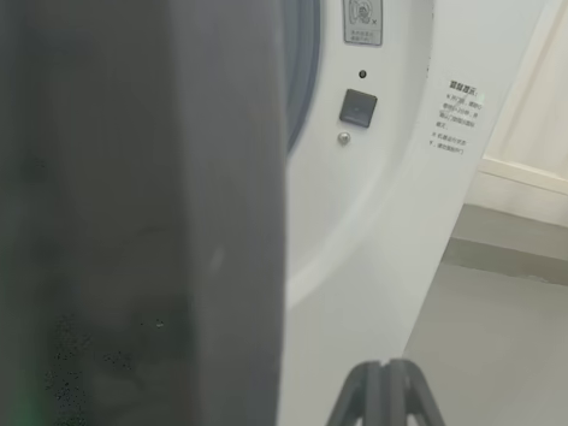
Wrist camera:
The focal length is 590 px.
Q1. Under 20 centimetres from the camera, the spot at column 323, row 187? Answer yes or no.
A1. no

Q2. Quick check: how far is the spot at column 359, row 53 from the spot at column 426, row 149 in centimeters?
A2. Just about 7.6 centimetres.

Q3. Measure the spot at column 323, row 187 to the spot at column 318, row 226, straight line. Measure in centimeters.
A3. The distance is about 3.0 centimetres.

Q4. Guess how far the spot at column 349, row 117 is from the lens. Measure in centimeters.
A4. I'd say 39.1 centimetres.

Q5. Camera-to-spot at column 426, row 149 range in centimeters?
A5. Roughly 39.4 centimetres from the viewpoint.

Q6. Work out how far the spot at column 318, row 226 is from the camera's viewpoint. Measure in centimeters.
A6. About 42.4 centimetres.

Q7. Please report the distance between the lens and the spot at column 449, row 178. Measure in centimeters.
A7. Estimated at 39.9 centimetres.

